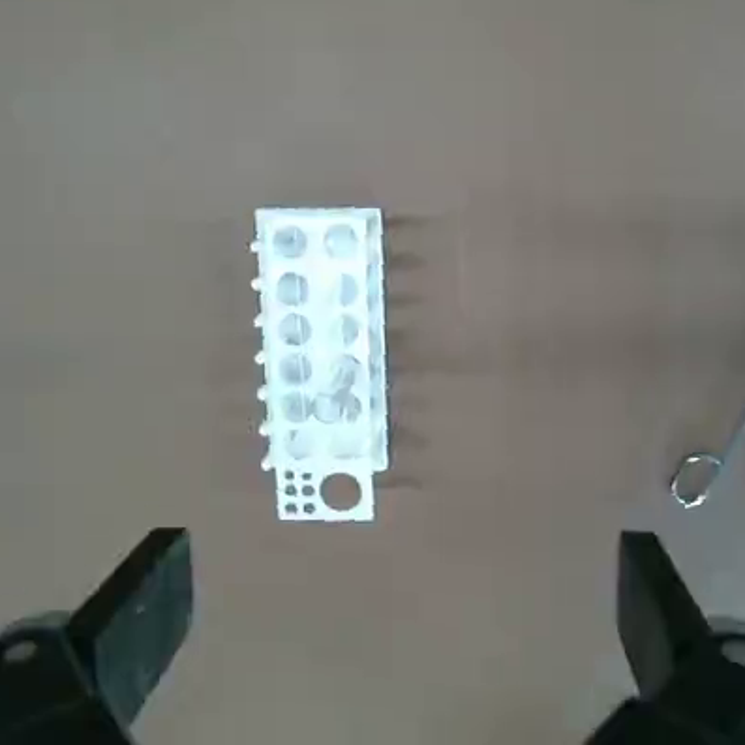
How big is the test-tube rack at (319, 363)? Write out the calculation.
Actual size ≈ 22.6 cm
Edges: (316, 209), (325, 521)
Size in the image = √((325 − 316)² + (521 − 209)²) = 312 px
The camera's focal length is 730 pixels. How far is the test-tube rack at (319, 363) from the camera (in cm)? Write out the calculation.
Depth = focal length × actual size ÷ size in the image = 730 × 22.6 ÷ 312 = 52.9 cm
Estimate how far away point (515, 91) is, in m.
0.56
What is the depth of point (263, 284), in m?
0.51
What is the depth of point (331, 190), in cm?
58.1
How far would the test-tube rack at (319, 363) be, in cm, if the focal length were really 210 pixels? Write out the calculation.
Depth = focal length × actual size ÷ size in the image = 210 × 22.6 ÷ 312 = 15.2 cm
